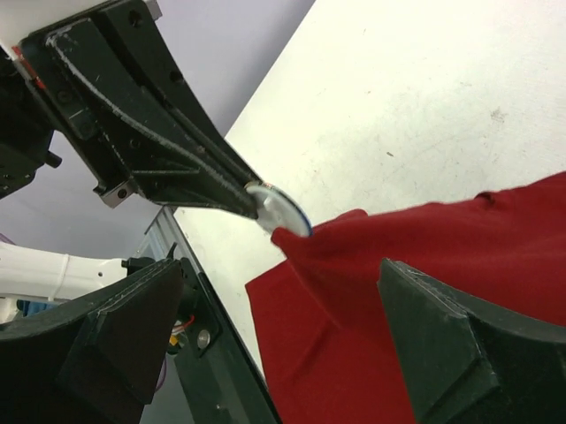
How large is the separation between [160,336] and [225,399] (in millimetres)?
438

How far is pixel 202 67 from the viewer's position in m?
0.705

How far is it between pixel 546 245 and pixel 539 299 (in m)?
0.053

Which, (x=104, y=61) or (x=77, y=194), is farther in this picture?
(x=77, y=194)

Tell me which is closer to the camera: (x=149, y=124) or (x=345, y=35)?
(x=149, y=124)

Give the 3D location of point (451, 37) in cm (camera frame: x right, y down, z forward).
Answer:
(22.9, -23.4, 46.4)

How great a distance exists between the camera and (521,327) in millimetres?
78

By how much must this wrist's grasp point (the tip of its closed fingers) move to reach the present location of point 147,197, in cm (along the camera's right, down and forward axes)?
(-7.8, -2.7, 6.1)

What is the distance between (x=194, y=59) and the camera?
0.690 meters

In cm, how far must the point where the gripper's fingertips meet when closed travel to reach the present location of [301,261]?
3.4

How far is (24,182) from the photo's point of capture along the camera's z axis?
27.7cm

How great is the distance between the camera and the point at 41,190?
26.59 inches

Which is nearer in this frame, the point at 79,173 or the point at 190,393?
the point at 190,393

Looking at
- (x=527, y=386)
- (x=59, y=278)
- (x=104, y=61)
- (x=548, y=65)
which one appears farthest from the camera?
(x=59, y=278)

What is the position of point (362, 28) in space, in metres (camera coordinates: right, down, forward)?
(0.138, -0.311, 0.590)

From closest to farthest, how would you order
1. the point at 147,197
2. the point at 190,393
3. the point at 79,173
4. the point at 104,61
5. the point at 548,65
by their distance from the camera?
the point at 104,61, the point at 147,197, the point at 548,65, the point at 190,393, the point at 79,173

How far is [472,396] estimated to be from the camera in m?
0.080

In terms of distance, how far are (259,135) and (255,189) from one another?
530mm

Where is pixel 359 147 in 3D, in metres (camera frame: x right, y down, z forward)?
(0.113, -0.092, 0.504)

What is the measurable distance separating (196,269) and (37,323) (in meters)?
0.594

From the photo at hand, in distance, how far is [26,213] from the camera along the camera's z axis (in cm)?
68.3

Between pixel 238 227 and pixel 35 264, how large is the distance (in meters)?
0.302

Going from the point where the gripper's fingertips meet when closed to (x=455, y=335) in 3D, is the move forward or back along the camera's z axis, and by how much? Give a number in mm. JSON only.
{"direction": "back", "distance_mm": 62}

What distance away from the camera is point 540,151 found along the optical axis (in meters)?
0.346

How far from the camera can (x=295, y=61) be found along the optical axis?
688mm

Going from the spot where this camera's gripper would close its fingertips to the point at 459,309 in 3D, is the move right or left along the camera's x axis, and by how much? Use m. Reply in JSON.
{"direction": "right", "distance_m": 0.050}

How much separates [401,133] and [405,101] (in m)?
0.051
